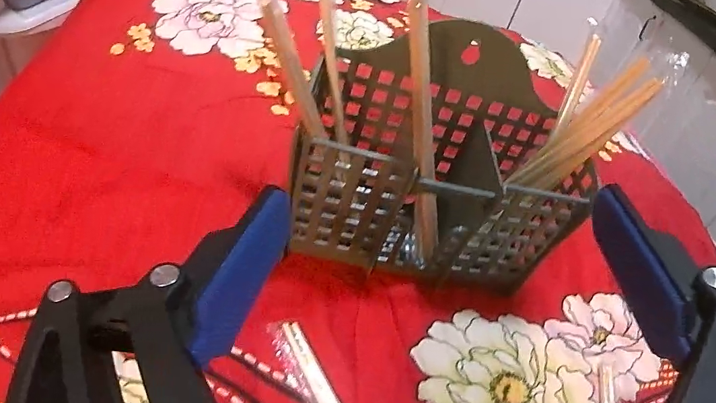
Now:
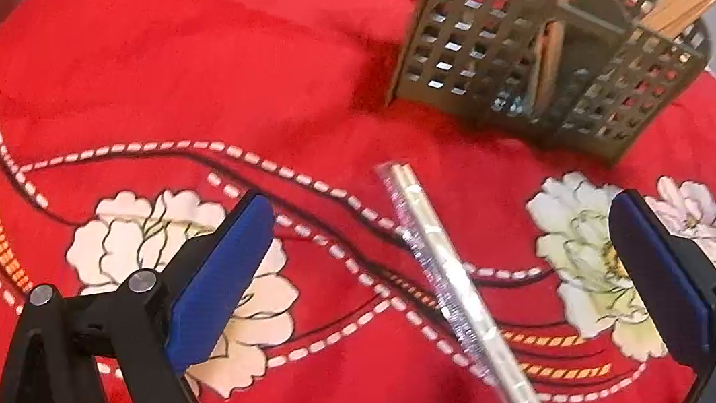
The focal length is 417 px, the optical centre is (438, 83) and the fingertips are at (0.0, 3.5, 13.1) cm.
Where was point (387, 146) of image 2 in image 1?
[278, 306]
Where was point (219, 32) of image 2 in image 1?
[131, 188]
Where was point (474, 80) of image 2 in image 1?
[356, 239]
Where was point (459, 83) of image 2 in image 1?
[342, 241]
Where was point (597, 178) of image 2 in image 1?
[492, 311]
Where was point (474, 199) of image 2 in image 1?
[358, 350]
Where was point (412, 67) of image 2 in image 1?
[296, 229]
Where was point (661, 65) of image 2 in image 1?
[543, 214]
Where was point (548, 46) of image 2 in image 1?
[422, 210]
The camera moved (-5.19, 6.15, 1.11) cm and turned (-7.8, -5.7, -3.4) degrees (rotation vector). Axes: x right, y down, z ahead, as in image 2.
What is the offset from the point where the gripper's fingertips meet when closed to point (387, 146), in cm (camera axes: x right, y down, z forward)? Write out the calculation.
Same point in image 1: (278, 306)
Lens distortion: too large to triangulate
Depth ~ 22.0 cm
Right of the camera = (x - centre x) * depth / focal length = (387 - 438) * 22.0 / 417 = -2.7 cm
Down from the camera = (y - centre y) * depth / focal length = (146 - 83) * 22.0 / 417 = 3.3 cm
Offset = (right, down, depth) - fingertips = (-2.7, 3.3, 22.0) - (0.0, 3.5, 13.1) = (-2.7, -0.2, 8.9) cm
Is that point where the fingertips would close? no
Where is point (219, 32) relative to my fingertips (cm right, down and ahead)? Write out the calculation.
Same point in image 1: (131, 188)
Lens distortion: too large to triangulate
Depth ~ 23.3 cm
Right of the camera ~ -13.6 cm
Down from the camera ~ -3.2 cm
Offset = (right, down, depth) - fingertips = (-13.6, -3.2, 23.3) - (0.0, 3.5, 13.1) = (-13.6, -6.7, 10.2) cm
Is that point where the fingertips would close? no
